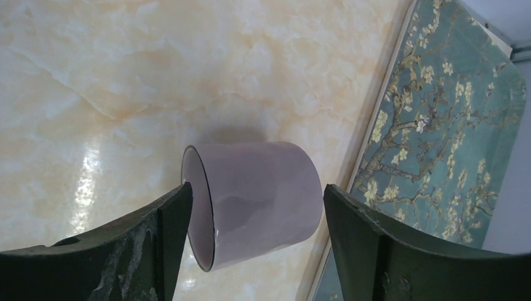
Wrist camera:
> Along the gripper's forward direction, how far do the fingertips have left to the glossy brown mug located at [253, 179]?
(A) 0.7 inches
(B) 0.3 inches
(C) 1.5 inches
(A) 0.7 inches
